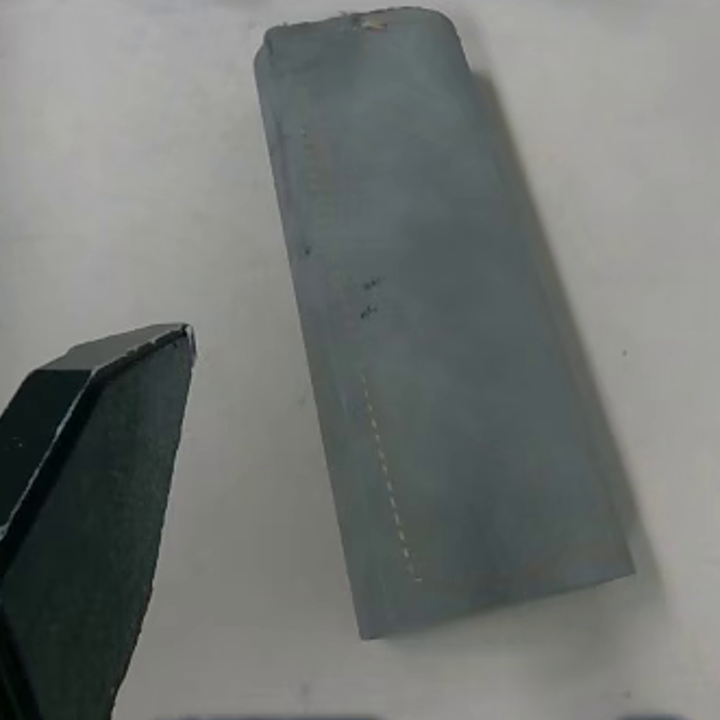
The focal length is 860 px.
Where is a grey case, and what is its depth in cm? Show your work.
Pixel: (470, 457)
Opposite edges: (305, 336), (553, 289)
Span in pixels = √((553 - 305)² + (336 - 289)²) = 252 px
Actual span ≈ 6.1 cm
Distance from the camera = focal length × actual span / span in pixels = 860 × 6.1 / 252 = 20.8 cm
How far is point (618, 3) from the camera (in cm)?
26.9
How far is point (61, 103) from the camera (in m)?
0.253
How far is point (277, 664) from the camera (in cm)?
18.4
